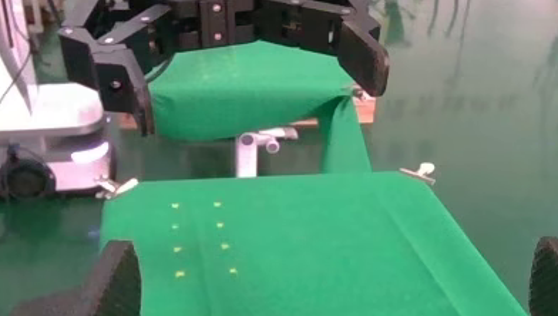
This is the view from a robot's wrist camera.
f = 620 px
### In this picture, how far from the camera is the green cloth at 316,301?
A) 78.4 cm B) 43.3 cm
A

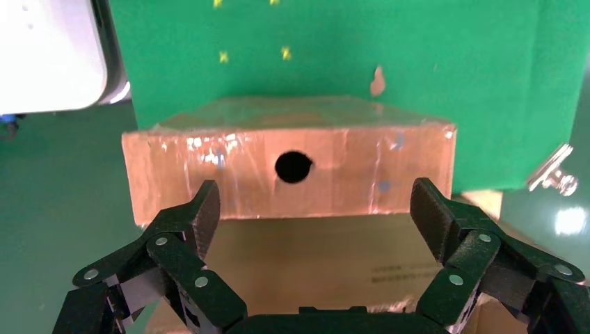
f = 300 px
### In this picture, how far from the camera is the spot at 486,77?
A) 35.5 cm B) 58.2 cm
A

